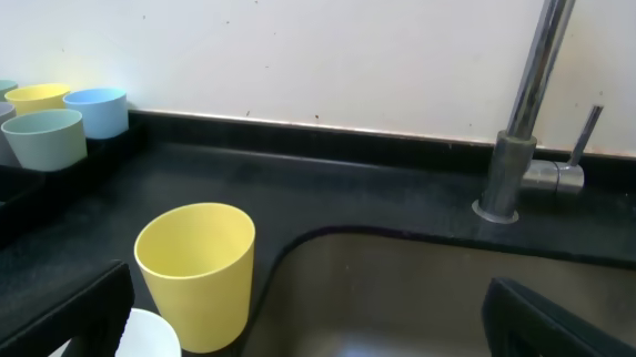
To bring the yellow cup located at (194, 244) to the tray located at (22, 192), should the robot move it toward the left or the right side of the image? left
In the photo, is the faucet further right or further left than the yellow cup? right
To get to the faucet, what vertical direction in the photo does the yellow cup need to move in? up
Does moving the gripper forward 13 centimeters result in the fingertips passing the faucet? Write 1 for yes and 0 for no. 0
